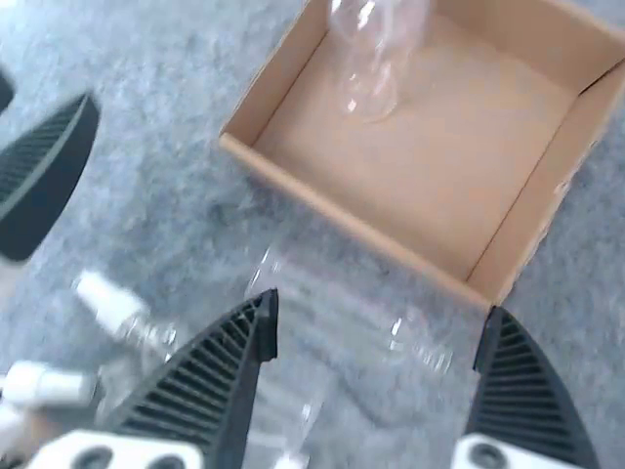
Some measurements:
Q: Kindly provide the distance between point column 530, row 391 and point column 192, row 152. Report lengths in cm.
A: approx. 23.7 centimetres
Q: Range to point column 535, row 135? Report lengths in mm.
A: approx. 271 millimetres
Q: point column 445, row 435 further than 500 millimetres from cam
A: no
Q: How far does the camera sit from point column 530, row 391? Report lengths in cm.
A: approx. 9.5 centimetres
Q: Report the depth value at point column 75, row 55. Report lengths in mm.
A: approx. 291 millimetres
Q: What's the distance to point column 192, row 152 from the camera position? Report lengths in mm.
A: approx. 277 millimetres
